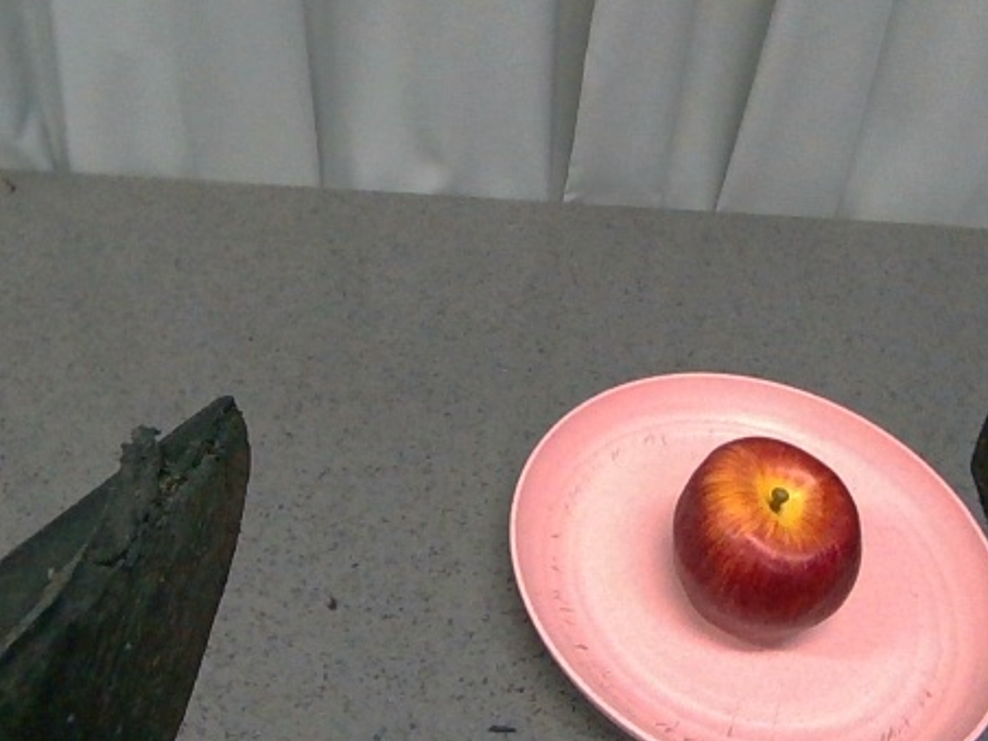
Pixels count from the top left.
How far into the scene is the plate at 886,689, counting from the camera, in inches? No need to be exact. Approximately 14 inches.
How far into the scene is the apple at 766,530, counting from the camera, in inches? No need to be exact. Approximately 14 inches.
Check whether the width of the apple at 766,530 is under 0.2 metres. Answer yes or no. Yes.
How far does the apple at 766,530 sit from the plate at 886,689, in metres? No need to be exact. Approximately 0.09 metres.
